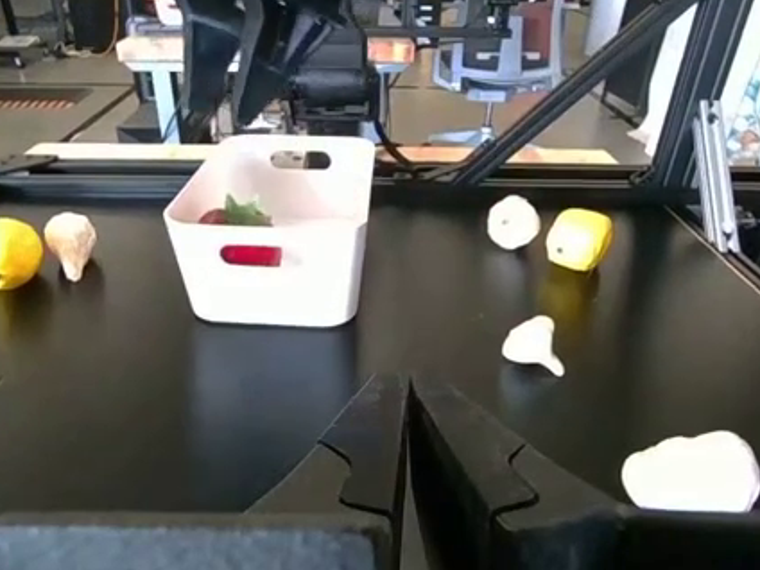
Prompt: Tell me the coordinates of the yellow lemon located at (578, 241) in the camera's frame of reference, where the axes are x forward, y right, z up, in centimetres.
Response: 47.2, 18.0, 4.7

